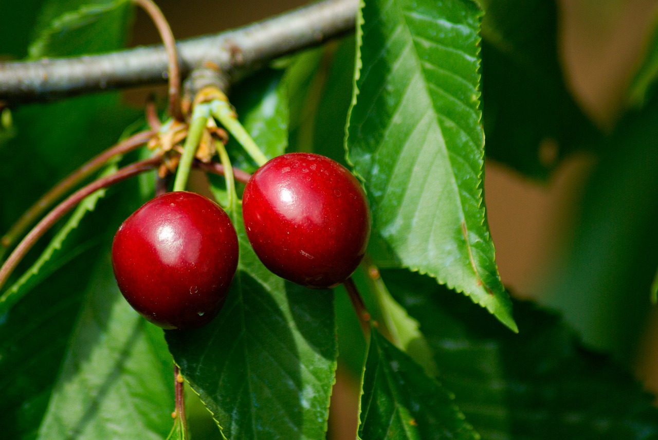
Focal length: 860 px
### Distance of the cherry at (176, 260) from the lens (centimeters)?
13.0 cm

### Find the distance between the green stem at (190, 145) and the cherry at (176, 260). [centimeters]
2.7 cm

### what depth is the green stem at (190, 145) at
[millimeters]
148 mm

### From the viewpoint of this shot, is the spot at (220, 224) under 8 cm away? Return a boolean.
false

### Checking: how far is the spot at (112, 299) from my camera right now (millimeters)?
173 mm

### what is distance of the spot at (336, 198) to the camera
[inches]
5.2 in

